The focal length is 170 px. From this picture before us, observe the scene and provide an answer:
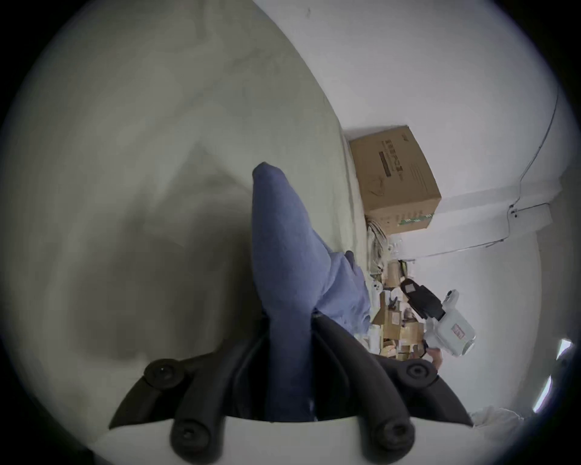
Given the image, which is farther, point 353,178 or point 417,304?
point 353,178

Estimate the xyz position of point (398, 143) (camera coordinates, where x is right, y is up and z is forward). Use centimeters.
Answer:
(75.2, 62.5, 94.5)

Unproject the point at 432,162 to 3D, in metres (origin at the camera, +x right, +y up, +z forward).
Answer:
(1.252, 0.625, 1.099)

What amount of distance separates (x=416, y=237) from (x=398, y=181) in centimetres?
149.2

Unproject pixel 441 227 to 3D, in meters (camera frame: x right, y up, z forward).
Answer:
(1.903, 0.078, 1.630)

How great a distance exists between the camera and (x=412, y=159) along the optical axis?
2.851ft

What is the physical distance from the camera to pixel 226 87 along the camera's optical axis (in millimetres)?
110

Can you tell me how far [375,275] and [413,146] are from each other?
90.0 cm

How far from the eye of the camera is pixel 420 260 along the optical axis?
242.2 centimetres

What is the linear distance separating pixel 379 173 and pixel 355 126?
360 millimetres

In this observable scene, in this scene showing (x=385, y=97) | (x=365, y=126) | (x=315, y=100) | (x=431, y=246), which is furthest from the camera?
(x=431, y=246)

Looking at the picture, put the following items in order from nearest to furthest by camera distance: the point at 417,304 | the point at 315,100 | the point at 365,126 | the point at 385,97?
the point at 417,304
the point at 315,100
the point at 385,97
the point at 365,126

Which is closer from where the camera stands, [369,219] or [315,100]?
[315,100]

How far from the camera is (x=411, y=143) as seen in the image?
892 millimetres

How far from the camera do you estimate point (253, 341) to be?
0.222 ft

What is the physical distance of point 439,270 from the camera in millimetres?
2202

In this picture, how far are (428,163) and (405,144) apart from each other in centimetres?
47.7

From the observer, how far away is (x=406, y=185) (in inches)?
33.91

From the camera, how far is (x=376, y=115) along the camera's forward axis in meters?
0.850

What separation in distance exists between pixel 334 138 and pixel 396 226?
2.715ft

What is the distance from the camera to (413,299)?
29.7cm

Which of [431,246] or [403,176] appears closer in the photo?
[403,176]

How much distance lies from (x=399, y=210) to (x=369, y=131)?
1.972ft
